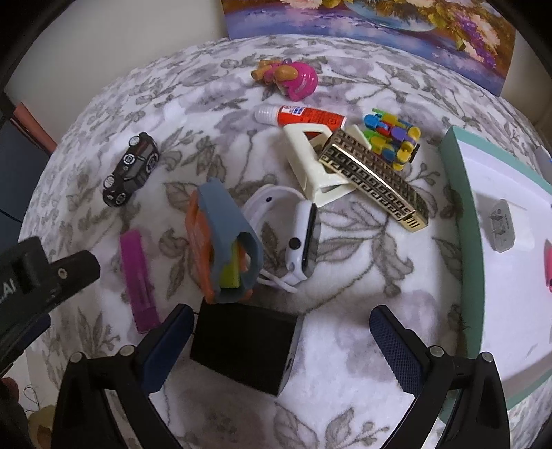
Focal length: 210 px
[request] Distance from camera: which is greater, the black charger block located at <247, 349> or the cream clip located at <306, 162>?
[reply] The cream clip.
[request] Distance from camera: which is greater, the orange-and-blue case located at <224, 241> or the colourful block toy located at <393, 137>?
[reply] The colourful block toy.
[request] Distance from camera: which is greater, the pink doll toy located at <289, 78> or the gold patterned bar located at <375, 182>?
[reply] The pink doll toy.
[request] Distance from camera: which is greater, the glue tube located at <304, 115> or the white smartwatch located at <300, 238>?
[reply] The glue tube.
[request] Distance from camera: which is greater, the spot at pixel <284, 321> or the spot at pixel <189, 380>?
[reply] The spot at pixel <189, 380>.
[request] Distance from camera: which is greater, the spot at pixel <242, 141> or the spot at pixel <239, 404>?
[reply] The spot at pixel <242, 141>.
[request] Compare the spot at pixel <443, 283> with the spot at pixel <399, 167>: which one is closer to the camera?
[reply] The spot at pixel <443, 283>.
